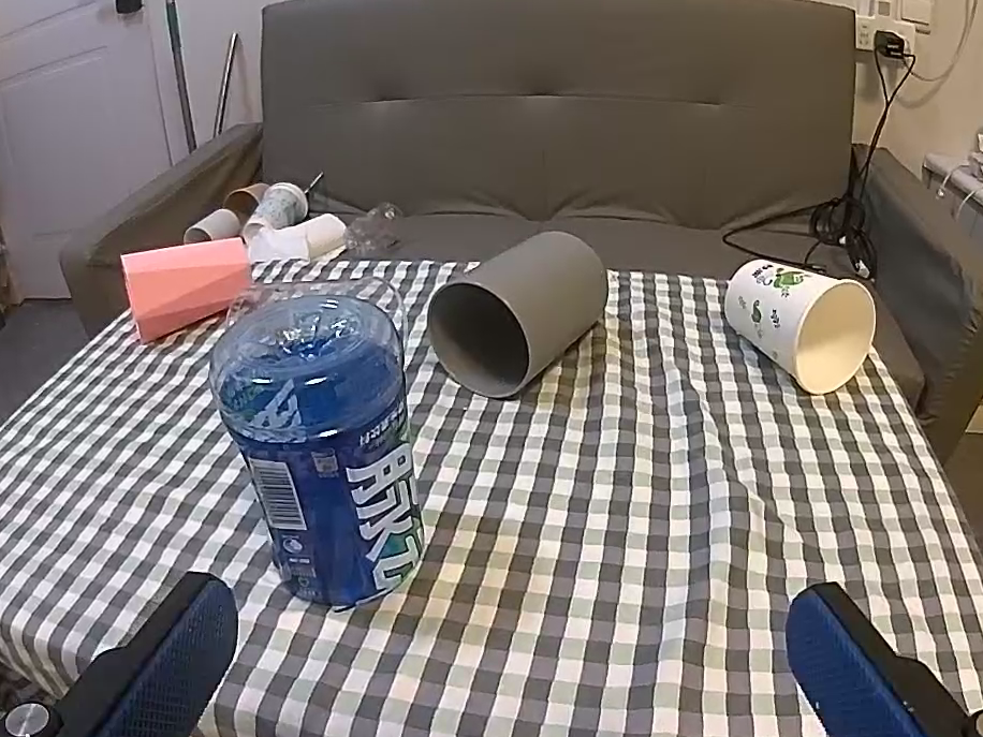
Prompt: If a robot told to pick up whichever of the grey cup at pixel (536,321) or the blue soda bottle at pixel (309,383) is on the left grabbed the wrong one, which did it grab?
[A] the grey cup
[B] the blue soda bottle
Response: [A]

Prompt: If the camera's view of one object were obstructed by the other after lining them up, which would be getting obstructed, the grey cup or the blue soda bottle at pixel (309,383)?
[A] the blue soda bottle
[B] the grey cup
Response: [B]

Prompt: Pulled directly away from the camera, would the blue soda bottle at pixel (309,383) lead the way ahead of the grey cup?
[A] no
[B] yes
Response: [A]

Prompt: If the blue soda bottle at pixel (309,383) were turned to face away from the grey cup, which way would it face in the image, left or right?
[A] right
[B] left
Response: [B]

